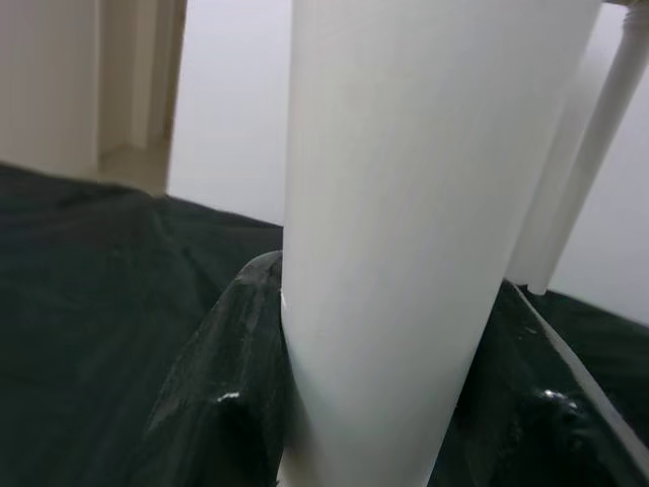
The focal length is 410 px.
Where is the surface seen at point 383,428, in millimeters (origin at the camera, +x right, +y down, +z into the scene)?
(9, 29, 65)

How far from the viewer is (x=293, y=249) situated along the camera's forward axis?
2.39 inches

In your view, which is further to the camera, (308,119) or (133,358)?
(133,358)

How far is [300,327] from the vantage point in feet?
0.205

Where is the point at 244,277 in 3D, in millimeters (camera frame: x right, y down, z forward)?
(-14, 6, 73)

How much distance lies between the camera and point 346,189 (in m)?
0.054

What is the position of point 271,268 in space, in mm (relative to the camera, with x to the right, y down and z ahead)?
(-10, 5, 75)

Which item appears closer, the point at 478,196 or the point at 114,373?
the point at 478,196

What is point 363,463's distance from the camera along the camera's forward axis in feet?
0.224

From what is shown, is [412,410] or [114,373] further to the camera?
[114,373]

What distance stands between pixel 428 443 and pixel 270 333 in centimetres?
3.4

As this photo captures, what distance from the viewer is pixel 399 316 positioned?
5.6 centimetres

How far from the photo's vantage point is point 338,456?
68 mm

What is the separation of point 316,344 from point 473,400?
1.10 inches

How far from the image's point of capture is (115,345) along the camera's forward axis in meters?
0.342

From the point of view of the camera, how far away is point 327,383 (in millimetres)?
63

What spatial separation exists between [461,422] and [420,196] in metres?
0.043

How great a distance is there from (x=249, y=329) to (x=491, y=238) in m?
0.037

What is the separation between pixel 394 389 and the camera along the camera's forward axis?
0.201ft

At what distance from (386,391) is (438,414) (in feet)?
0.042

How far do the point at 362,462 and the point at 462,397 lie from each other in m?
0.020
